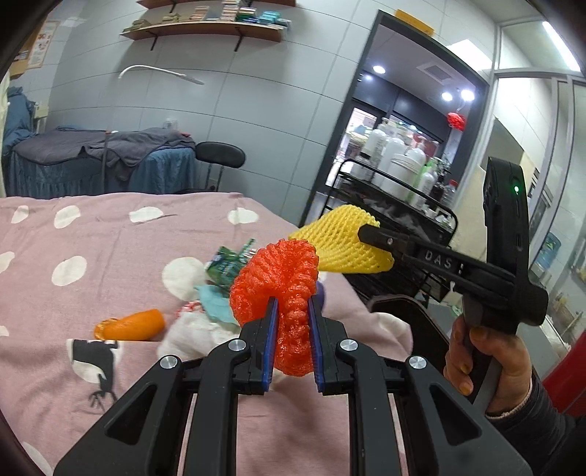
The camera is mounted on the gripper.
Which is the closer of the two, the orange wrapper seen at column 132, row 323 or the spot at pixel column 139, row 255? Answer: The closer one is the orange wrapper seen at column 132, row 323.
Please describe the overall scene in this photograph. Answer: A hand holds a black gripper, whose jaws grasp a crumpled red-orange item above a surface draped in a pink cover with pale spots. Other items, including yellow, green, teal and white ones, lie on or are held near the cover. In the background are a grey panelled wall, a wooden shelf, a black stool and a dark cart carrying white bottles.
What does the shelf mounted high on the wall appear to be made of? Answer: It appears to be made of wood.
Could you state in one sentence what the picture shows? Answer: The picture shows a hand-held black gripper grasping a crumpled red-orange item over a pink spotted cover in a room with grey panelled walls.
